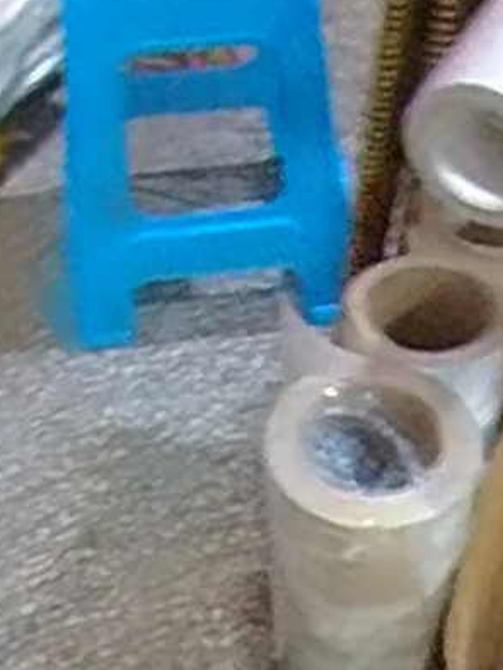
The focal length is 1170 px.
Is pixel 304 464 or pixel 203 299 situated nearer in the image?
pixel 304 464

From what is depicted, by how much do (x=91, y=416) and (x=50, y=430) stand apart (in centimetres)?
5.5

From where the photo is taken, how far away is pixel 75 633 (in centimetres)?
126.1

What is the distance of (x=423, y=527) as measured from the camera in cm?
60.7

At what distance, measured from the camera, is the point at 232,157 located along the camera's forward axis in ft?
6.541

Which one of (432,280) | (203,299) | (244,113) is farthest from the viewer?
(244,113)

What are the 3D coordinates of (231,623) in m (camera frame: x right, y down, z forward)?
(-0.022, 0.312, 1.248)

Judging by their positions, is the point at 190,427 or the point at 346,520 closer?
the point at 346,520

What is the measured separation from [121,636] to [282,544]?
67.0 centimetres

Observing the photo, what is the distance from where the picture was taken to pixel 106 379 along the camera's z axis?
1572 millimetres

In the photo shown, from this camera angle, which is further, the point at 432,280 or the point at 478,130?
the point at 432,280

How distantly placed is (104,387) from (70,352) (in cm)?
9.0

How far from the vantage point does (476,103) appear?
34.1 cm

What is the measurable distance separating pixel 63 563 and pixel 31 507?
95mm

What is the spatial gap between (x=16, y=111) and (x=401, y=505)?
133.7cm

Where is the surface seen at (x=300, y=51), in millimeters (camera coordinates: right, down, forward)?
(64, -359, 1544)

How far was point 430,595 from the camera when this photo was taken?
640 millimetres

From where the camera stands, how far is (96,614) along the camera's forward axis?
1.285 metres

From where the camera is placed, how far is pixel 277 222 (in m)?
1.628

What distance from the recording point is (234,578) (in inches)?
50.89

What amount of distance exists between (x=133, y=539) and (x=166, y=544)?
1.64 inches

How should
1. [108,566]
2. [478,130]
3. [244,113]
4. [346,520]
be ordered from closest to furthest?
[478,130] → [346,520] → [108,566] → [244,113]

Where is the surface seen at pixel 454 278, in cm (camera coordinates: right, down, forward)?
(13.5, -3.7, 78.0)
